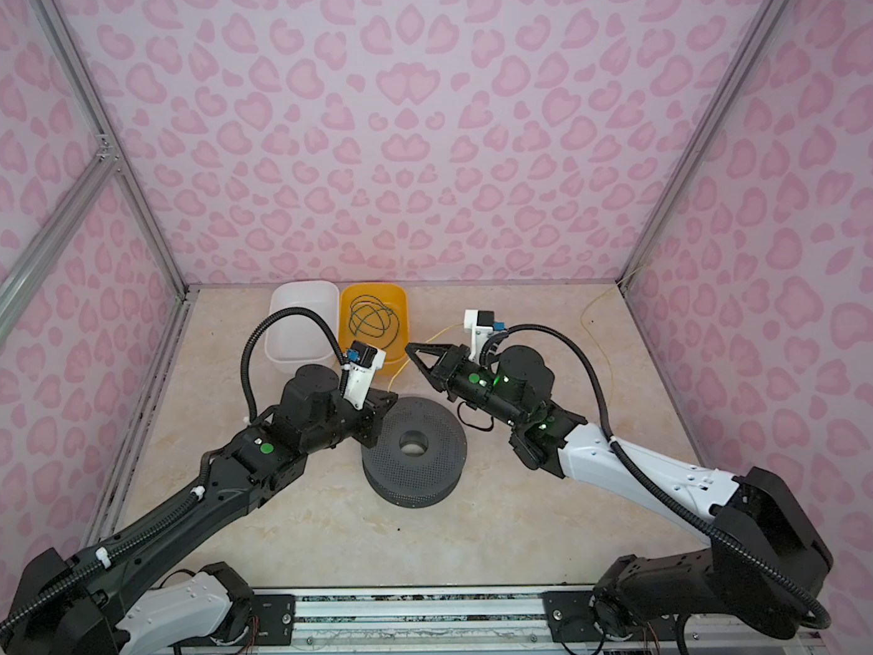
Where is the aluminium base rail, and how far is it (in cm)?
(391, 631), 74.1 cm
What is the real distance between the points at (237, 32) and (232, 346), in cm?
65.0
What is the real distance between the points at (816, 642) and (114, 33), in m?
1.529
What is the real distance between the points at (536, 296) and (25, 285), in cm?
106.8
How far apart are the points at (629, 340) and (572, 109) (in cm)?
55.5
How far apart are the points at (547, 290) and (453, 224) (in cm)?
32.1
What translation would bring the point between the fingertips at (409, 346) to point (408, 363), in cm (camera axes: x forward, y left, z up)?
-1.4, 0.2, -2.6
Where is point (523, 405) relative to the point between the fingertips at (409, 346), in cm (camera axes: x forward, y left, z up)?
-14.5, -14.0, -7.1
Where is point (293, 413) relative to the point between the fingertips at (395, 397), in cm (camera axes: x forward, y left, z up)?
-18.7, 13.2, 1.0
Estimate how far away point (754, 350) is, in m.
0.862
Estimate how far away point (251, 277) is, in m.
1.255
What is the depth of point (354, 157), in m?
1.000
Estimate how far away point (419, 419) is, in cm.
91.1
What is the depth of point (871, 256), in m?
0.657
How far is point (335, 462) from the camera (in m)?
0.919
